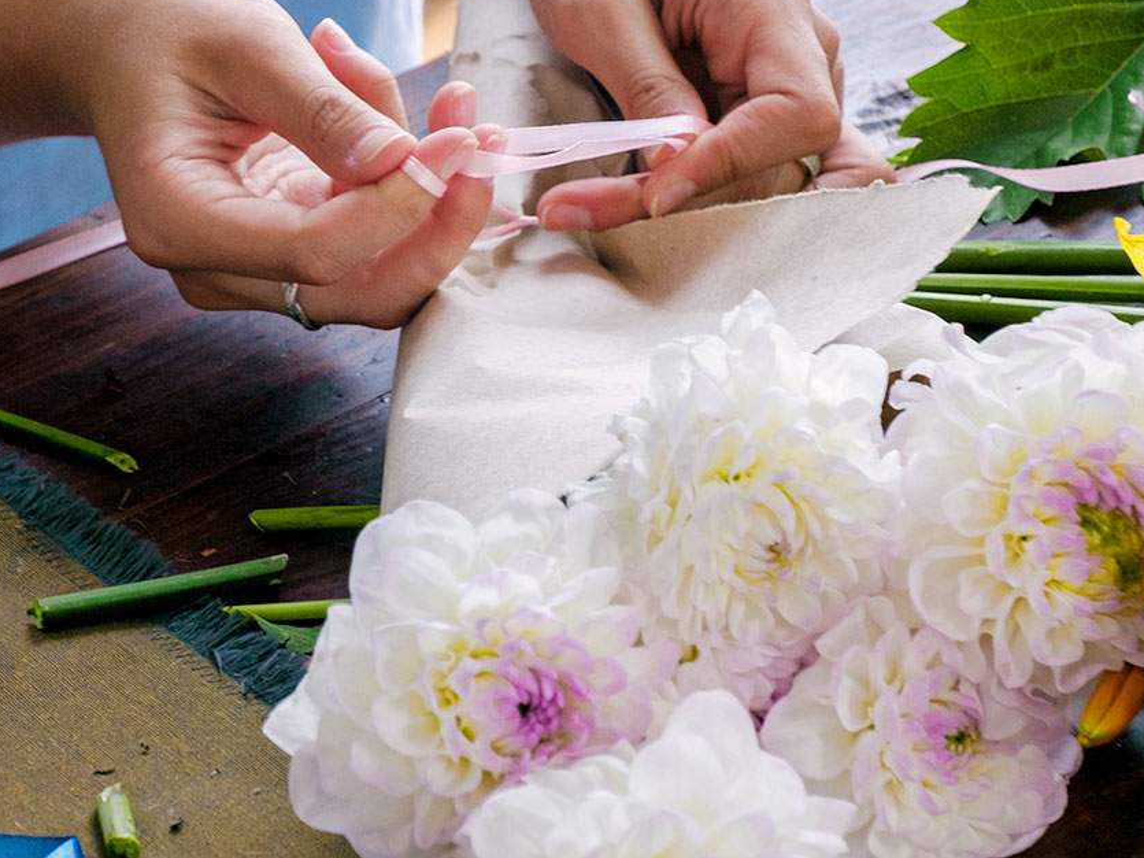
open gripper how much for the pink-tinged dahlia located at (751, 498)? Measure in centimetres. Answer: 9.1 cm
open gripper how much for the trimmed stem piece located at (150, 595)? Measure in centimetres. Answer: 0.8 cm
closest to cam between the trimmed stem piece located at (150, 595) and the pink-tinged dahlia located at (751, 498)? Answer: The pink-tinged dahlia
What's the physical length of the trimmed stem piece located at (150, 595)? Measure in centimetres. Answer: 7.7 cm
